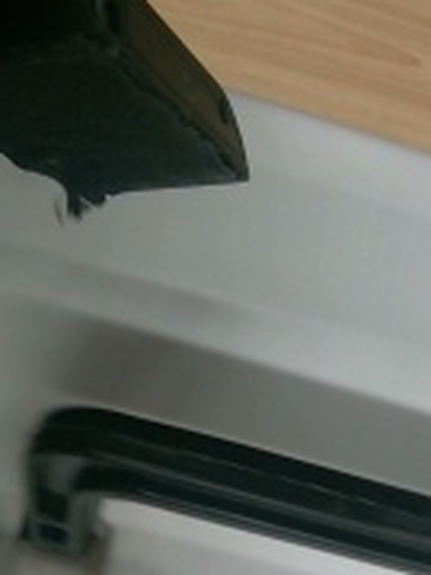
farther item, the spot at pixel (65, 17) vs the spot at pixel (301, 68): the spot at pixel (301, 68)
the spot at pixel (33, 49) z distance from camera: 7.0 centimetres
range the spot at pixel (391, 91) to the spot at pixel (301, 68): 3.8 centimetres
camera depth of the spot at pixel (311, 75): 29.9 centimetres
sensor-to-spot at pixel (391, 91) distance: 30.1 centimetres
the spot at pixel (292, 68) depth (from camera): 29.9 centimetres
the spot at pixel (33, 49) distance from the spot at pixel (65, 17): 0.4 centimetres
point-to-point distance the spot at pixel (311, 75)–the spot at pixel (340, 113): 2.0 centimetres
